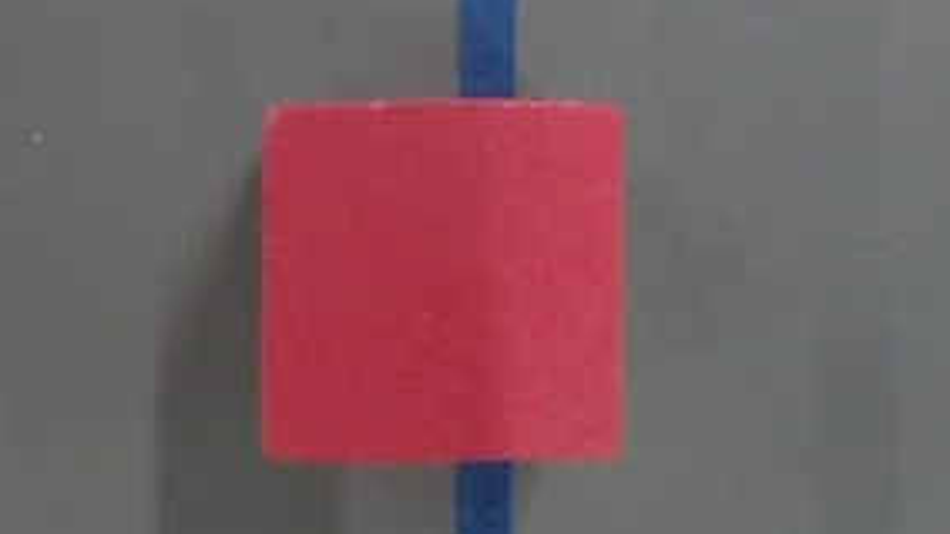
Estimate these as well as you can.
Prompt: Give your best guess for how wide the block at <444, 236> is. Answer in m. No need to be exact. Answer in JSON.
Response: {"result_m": 0.05}

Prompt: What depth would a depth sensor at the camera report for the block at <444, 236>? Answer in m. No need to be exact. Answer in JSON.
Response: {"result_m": 0.21}

